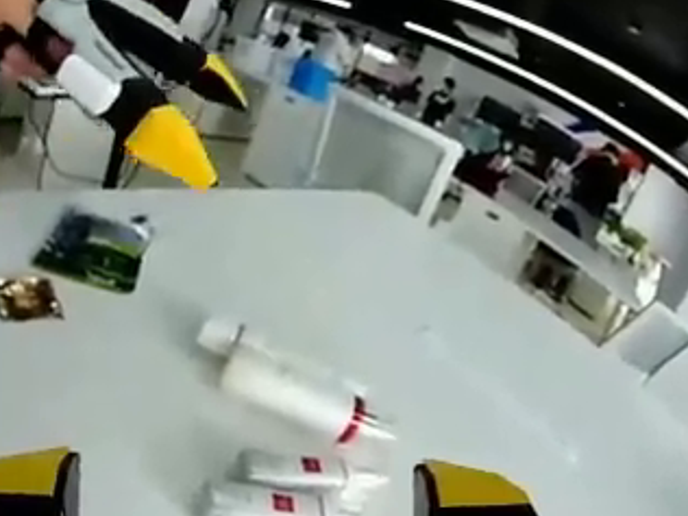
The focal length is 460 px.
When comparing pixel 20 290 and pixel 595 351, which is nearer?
pixel 20 290

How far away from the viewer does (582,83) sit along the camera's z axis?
15.612ft

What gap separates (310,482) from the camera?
12.05 inches

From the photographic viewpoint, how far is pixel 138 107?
20.2 cm

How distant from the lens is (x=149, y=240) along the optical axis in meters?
0.54

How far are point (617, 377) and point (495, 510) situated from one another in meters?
1.06

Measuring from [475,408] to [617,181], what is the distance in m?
4.23

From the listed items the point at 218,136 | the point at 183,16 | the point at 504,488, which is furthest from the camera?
the point at 218,136

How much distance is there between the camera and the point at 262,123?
315.4cm

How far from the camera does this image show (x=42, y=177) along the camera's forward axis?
179.6cm

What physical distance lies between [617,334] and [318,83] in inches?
94.43

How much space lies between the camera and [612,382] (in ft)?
2.88

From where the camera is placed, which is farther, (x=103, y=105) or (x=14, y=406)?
(x=14, y=406)

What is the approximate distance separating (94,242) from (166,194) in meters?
0.23

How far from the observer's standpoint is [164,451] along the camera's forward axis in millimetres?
296

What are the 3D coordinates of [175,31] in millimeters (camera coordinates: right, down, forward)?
(-105, -152, 264)

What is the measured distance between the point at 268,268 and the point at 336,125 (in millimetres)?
856

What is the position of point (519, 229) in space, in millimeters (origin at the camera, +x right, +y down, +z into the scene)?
(955, -145, 2362)

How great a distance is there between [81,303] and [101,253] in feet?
0.32

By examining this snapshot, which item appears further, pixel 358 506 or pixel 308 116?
pixel 308 116

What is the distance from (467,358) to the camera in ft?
2.16

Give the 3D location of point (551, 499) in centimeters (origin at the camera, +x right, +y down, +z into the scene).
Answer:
(25.8, 27.3, 44.6)

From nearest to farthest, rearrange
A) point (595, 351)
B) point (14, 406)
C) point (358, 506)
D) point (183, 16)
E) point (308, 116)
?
point (14, 406) → point (358, 506) → point (183, 16) → point (595, 351) → point (308, 116)
